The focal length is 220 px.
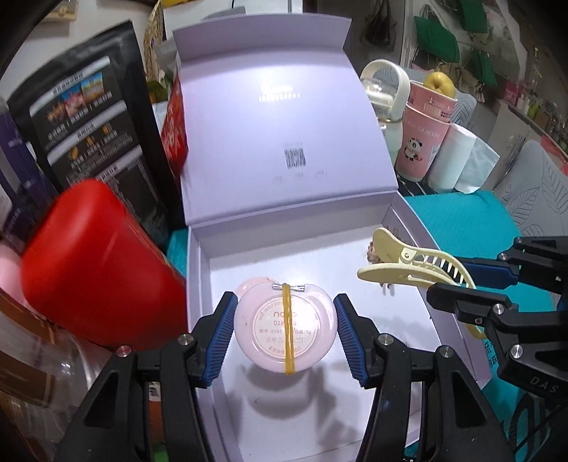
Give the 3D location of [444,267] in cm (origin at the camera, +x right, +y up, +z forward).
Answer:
(10.6, -1.8, 11.4)

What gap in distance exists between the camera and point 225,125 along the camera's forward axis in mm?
191

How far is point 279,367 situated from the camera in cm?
9.4

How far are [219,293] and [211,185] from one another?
105 millimetres

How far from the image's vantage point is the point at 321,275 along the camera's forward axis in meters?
0.218

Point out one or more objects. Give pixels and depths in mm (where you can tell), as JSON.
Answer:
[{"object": "yellow band", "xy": [288, 334]}, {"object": "can", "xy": [96, 270], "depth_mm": 84}, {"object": "box", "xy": [284, 149], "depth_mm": 197}]

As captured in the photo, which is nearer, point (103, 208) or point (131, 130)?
point (103, 208)

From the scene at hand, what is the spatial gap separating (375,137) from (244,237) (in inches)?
7.18

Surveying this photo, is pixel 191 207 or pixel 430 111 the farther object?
pixel 430 111

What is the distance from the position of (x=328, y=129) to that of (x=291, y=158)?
5.4 centimetres

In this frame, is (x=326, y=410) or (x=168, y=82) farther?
(x=168, y=82)

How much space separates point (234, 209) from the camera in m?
0.191

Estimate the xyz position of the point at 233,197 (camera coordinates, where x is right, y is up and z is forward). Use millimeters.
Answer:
(-45, 39, 191)

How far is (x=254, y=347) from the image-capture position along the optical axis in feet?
0.322

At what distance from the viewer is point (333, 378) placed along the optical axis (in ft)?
0.513

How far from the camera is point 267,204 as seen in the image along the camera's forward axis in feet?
0.640

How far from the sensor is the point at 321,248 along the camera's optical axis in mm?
236

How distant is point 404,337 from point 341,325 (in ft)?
0.414
